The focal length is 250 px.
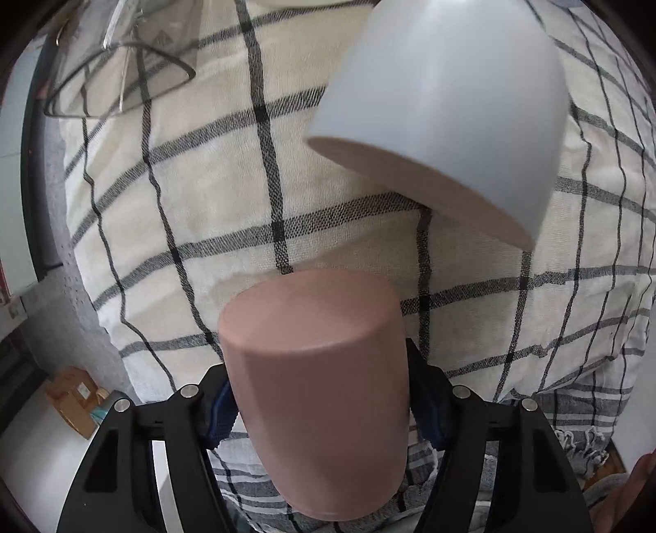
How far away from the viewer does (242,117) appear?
0.082 meters

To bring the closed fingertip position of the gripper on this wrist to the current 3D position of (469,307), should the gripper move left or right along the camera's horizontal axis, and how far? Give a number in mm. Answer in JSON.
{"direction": "right", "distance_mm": 68}

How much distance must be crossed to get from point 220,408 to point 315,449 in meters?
0.035

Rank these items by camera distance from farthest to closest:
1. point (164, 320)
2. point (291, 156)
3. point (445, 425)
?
1. point (164, 320)
2. point (291, 156)
3. point (445, 425)

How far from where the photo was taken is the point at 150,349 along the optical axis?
5.32 inches

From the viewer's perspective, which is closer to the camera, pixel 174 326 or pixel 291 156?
pixel 291 156

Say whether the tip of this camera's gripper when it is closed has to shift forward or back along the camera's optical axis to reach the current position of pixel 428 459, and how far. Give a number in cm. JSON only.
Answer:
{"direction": "forward", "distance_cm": 3.6}

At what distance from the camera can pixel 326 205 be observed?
0.094 metres

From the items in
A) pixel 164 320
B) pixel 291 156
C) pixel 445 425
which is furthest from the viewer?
pixel 164 320

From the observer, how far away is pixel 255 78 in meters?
0.075

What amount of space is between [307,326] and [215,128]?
87mm

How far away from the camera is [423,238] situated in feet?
0.313

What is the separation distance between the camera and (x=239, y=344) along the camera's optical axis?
67 mm

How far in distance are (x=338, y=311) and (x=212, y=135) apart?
8.6cm

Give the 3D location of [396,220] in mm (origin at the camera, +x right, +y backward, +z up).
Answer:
(28, -94, 23)

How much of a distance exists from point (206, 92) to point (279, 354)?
107mm

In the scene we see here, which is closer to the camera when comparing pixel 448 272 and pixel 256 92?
pixel 256 92

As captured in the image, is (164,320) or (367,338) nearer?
(367,338)

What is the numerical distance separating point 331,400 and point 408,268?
62 mm

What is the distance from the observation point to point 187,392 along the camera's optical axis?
7.2 cm

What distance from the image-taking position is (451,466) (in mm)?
44

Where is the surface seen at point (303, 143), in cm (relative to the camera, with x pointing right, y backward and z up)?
(-0.8, -8.5, 5.1)

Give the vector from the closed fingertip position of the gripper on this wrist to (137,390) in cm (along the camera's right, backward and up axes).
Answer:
(-15.6, -2.0, -5.8)

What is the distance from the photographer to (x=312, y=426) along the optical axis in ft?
0.217

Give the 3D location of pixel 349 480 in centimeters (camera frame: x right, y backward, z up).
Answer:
(0.9, -7.5, -7.9)

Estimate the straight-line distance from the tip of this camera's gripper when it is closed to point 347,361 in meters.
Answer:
0.069

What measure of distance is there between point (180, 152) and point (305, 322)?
0.091m
